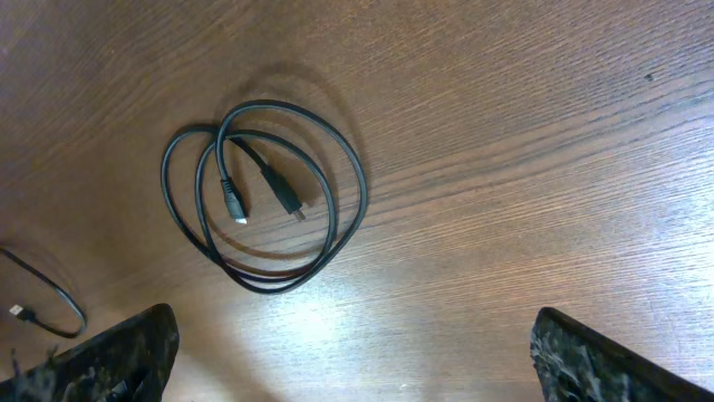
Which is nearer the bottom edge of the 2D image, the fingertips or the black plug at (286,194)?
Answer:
The fingertips.
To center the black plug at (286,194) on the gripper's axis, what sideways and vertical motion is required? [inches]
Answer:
Left 2 inches, down 2 inches.
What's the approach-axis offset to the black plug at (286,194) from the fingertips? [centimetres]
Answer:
Around 19 centimetres.
